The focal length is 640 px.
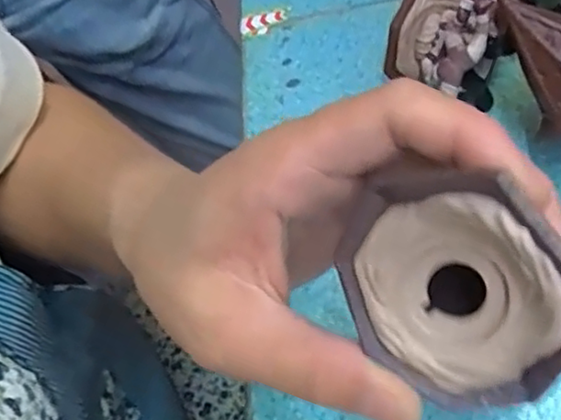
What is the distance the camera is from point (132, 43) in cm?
56.6

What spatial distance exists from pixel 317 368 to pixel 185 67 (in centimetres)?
48.7

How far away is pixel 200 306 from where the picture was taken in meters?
0.182

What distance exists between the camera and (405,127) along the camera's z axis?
15.1 cm

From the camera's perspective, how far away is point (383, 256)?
15.8 centimetres

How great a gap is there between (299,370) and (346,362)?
13 mm

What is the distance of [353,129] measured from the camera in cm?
15.7

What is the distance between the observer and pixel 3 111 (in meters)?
0.322

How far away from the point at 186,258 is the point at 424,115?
80mm

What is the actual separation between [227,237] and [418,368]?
6.3 centimetres

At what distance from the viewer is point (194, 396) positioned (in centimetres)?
45.4

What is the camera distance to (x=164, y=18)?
22.75 inches

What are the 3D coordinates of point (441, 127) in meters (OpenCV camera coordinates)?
(0.038, -0.020, 0.146)

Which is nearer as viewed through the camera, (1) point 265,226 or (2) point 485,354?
(2) point 485,354

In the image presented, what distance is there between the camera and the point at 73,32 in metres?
0.524

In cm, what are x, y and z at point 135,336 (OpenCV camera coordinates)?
(-9.7, 8.7, 47.5)

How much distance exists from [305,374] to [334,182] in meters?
0.051

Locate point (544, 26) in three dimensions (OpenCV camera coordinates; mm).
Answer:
(116, -82, 263)
